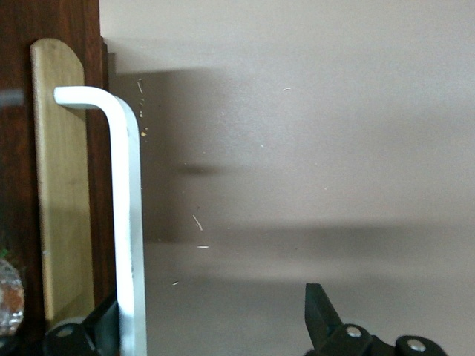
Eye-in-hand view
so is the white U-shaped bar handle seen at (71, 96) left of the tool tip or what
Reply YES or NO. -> YES
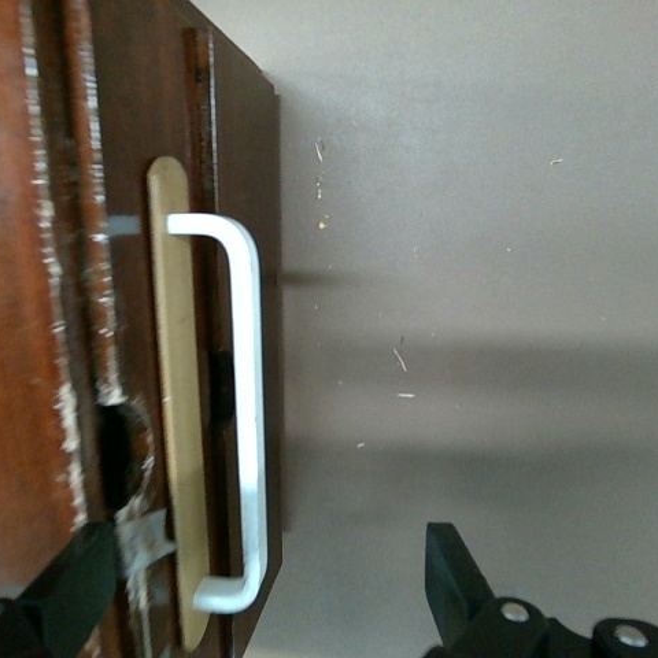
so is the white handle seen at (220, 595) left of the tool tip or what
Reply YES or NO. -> YES
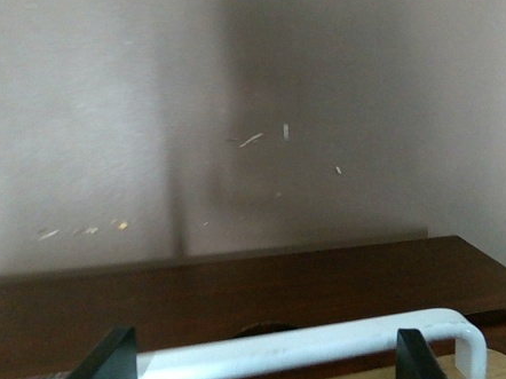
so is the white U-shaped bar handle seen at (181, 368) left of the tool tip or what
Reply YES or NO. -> YES
